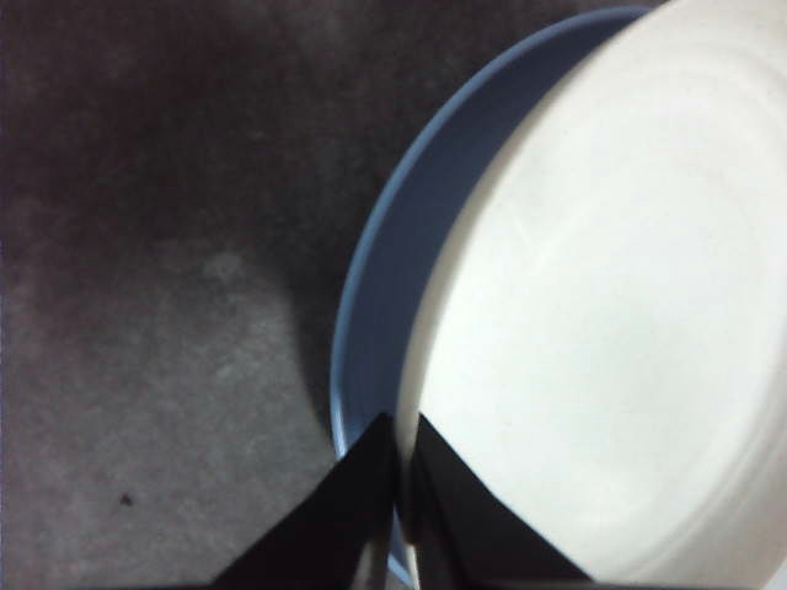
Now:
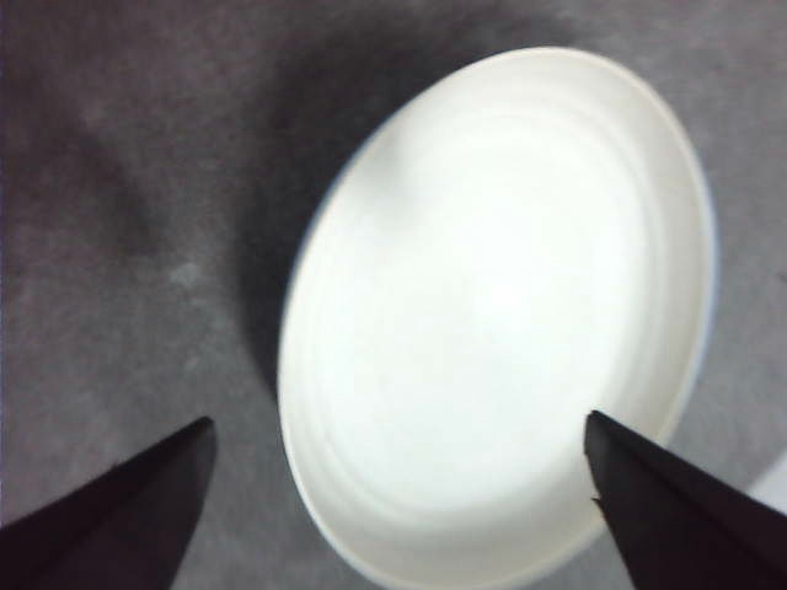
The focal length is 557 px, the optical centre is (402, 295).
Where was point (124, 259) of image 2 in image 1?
[149, 245]
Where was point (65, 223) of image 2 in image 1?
[78, 196]
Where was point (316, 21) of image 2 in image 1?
out of view
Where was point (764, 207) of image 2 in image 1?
out of view
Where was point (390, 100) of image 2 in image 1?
[468, 64]
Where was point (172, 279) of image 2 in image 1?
[206, 270]
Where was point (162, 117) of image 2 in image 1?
[202, 69]
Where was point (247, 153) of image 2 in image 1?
[301, 119]
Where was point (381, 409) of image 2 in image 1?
hidden
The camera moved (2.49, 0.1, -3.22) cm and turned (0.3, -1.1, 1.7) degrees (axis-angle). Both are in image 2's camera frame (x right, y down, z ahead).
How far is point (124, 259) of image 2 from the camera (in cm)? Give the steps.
Match in image 1: (149, 245)
Lens distortion: small
Without the rotation = (149, 245) rotated by (-0.3, 1.1, -1.7) degrees = (161, 256)
Disparity in x = 161 - 124 = 37 px
Pixels from centre = 161 - 402 = -241 px
Depth = (focal length × move right - pixels from centre × move ahead) / disparity = (557 × 2.49 - (-241) × (-3.22)) / 37 = (1386.93 - 776.02) / 37 = 610.91 / 37 = 16.5 cm
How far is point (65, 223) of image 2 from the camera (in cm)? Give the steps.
Match in image 1: (78, 196)
Lens distortion: small
Without the rotation = (78, 196) rotated by (-0.3, 1.1, -1.7) degrees = (90, 209)
Disparity in x = 90 - 65 = 25 px
Pixels from centre = 90 - 402 = -312 px
Depth = (focal length × move right - pixels from centre × move ahead) / disparity = (557 × 2.49 - (-312) × (-3.22)) / 25 = (1386.93 - 1004.64) / 25 = 382.29 / 25 = 15.3 cm
